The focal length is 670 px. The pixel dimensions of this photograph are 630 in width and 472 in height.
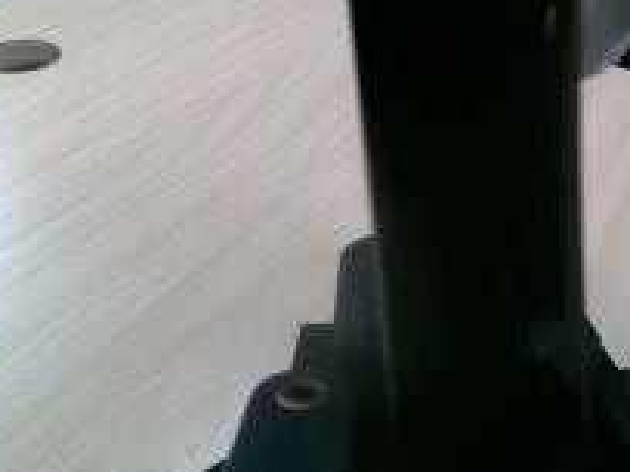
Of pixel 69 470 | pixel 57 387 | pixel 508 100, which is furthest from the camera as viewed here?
pixel 57 387

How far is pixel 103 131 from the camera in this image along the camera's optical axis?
39.2 centimetres

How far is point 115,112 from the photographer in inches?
16.06

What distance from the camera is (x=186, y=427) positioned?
0.803 feet

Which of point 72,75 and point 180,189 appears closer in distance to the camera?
point 180,189

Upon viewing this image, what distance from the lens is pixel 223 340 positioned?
0.276 metres

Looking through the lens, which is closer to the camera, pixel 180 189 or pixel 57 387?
pixel 57 387

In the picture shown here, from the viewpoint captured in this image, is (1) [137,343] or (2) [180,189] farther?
(2) [180,189]

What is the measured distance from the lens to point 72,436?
0.789 feet

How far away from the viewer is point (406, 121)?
5.4cm

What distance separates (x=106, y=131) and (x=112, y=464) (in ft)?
0.707

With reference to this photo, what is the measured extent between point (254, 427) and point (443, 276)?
0.029m

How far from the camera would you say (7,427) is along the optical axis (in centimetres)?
24.3

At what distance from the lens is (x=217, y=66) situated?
46.0 cm

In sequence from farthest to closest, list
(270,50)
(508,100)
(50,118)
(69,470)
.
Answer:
(270,50) > (50,118) > (69,470) > (508,100)

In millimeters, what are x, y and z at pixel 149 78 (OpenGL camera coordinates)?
(-104, 101, -441)

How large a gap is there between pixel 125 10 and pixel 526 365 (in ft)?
1.718

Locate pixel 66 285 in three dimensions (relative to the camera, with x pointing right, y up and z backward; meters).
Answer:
(-0.106, -0.021, -0.297)

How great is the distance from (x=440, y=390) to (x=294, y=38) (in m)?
0.466

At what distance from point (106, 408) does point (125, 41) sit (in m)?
0.309

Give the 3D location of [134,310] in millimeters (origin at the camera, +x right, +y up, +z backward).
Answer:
(-75, -31, -288)

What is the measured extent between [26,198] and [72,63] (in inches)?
5.76

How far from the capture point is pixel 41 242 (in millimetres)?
319
